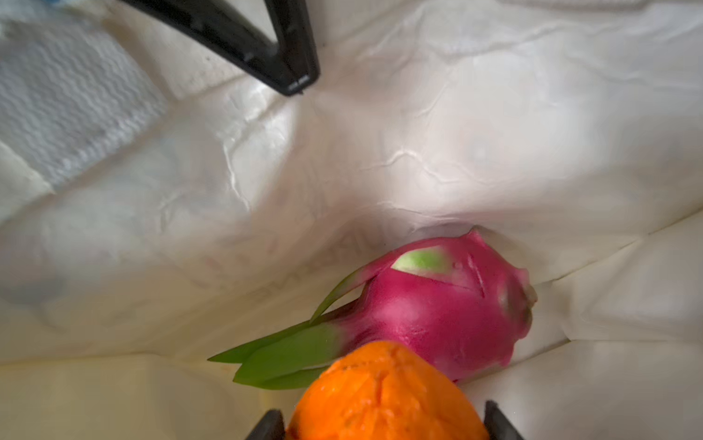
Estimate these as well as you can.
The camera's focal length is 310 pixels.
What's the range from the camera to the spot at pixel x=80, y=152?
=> The spot at pixel x=80, y=152 has a depth from the camera of 0.097 m.
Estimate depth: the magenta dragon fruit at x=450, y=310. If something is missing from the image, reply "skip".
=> In this image, the depth of the magenta dragon fruit at x=450, y=310 is roughly 0.147 m.
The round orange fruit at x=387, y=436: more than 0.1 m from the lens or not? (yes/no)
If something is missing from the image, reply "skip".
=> no
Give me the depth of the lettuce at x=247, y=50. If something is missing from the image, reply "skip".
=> skip
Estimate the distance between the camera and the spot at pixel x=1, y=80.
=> The distance between the camera and the spot at pixel x=1, y=80 comes out to 0.086 m.
